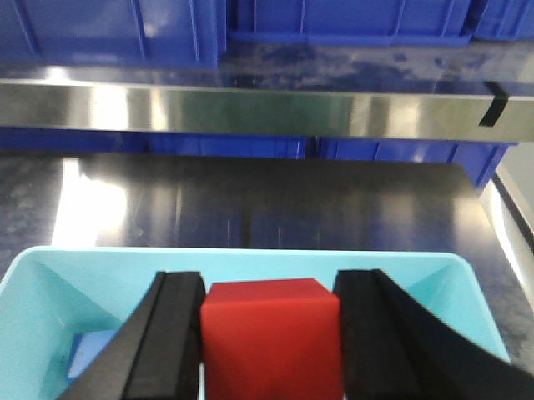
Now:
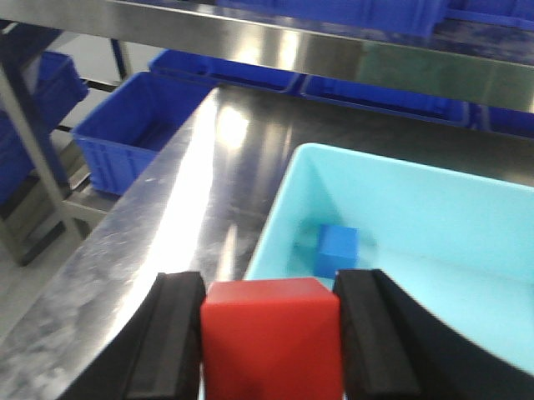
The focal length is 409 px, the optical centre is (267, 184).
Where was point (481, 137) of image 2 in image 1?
[287, 163]
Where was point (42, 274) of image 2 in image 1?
out of view
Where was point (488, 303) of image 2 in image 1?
hidden
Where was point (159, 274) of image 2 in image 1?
on the gripper
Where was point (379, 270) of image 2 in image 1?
on the gripper
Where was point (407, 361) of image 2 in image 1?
on the gripper
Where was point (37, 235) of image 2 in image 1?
out of view
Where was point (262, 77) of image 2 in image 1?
hidden
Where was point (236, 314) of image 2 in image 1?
moved
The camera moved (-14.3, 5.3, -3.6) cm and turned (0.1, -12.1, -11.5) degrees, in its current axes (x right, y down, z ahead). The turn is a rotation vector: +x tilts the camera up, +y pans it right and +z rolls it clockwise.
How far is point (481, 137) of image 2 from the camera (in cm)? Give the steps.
In image 1: (287, 163)
Lens distortion: small
Without the rotation = (287, 163) rotated by (-0.1, 12.1, 11.5) degrees = (379, 176)
Disparity in x = 379 - 481 = -102 px
Pixels from centre = 379 - 267 = 112 px
Depth = (focal length · move right - pixels from centre · move ahead) / disparity = (409 · (-14.3) - 112 · (-3.6)) / (-102) = (-5848.7 - (-403.2)) / (-102) = -5445.5 / (-102) = 53.4 cm
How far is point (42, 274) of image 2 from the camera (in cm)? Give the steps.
In image 1: out of view, so can't triangulate
Depth by eye ≈ 124.9 cm
